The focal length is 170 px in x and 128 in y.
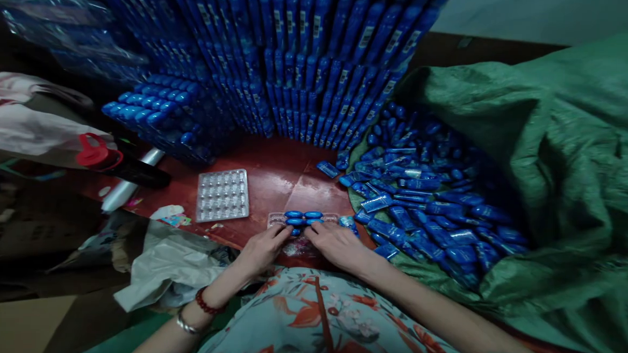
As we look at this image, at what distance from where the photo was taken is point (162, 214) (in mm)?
381

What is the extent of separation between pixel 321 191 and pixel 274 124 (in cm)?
28.6

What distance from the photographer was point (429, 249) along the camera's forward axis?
1.211 ft

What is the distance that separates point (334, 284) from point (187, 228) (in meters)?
0.359

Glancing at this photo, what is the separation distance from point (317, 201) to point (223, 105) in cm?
40.6

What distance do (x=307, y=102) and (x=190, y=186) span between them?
41.5 cm

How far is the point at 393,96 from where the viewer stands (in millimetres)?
470

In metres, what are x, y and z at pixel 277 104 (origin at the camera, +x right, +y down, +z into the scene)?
(-0.090, -0.224, 0.395)

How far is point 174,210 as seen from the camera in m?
0.390

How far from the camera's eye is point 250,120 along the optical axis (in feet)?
1.508

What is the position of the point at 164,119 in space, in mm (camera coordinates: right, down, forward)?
(-272, -137, 279)

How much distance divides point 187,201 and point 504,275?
2.164 feet

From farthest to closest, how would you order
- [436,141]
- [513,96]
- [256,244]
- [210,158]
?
[436,141]
[210,158]
[513,96]
[256,244]

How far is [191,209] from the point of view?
0.395m

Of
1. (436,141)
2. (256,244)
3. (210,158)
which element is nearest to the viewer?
(256,244)

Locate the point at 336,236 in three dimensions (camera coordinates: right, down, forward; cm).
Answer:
(3.3, 12.7, 27.1)

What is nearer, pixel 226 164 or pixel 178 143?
pixel 178 143

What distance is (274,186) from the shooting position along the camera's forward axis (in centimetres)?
44.7

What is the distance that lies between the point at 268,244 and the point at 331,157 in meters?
0.350

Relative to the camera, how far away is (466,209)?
1.331 ft

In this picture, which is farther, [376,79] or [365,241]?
[365,241]

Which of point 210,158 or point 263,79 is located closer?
point 263,79

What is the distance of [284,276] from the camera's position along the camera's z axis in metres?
0.313
